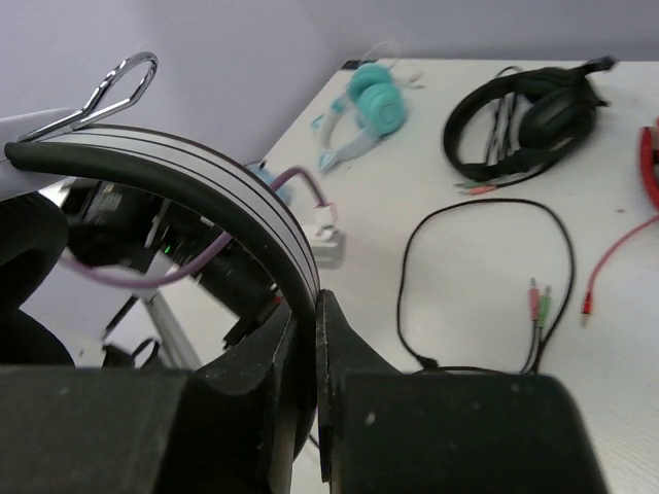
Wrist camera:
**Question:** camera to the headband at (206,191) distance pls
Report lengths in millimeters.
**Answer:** 96mm.

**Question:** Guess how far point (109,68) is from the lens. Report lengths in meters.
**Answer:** 0.730m.

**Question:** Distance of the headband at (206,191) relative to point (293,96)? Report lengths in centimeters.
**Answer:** 93.7cm.

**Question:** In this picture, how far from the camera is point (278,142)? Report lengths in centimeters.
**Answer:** 93.2cm.

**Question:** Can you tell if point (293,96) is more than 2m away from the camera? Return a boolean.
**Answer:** False

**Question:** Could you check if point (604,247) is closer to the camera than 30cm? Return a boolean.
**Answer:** False

